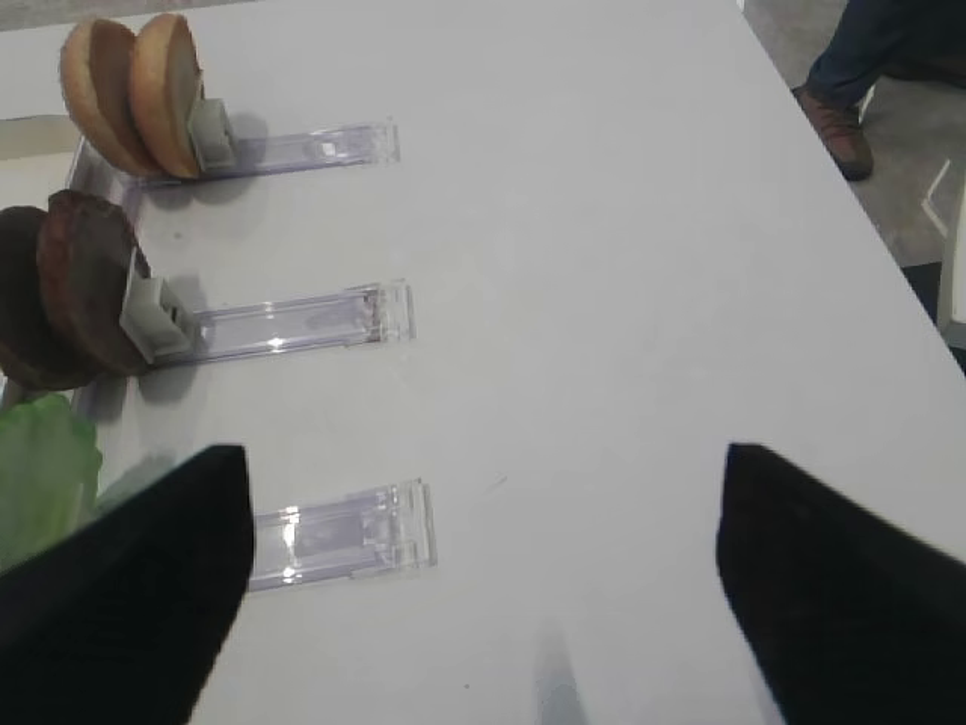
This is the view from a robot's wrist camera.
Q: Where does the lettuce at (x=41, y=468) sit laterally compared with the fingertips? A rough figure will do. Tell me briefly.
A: Best guess: 7in to the left.
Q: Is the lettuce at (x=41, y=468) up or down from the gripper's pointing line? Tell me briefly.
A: The gripper should go down.
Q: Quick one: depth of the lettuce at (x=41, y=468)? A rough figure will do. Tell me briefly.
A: Close to 11in.
